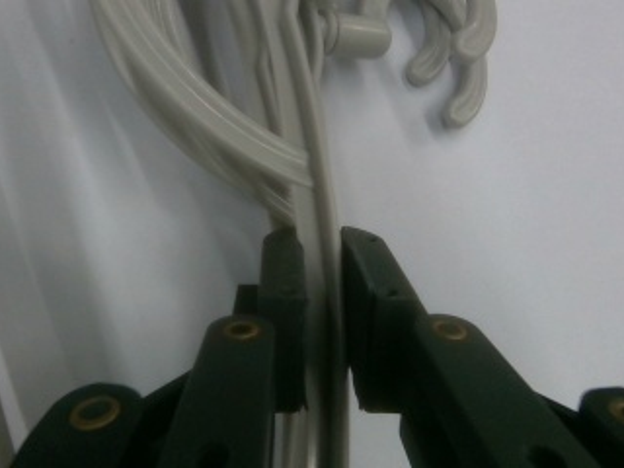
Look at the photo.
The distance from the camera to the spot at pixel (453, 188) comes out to 0.17 m.
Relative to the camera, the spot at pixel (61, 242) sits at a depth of 0.11 m.
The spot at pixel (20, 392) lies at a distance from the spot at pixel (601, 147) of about 0.25 m.
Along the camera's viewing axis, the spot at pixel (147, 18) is 0.08 m out.
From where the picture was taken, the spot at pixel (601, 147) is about 0.21 m away.
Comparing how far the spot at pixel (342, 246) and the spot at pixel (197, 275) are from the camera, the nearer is the spot at pixel (342, 246).
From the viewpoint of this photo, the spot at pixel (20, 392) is 0.10 m away.
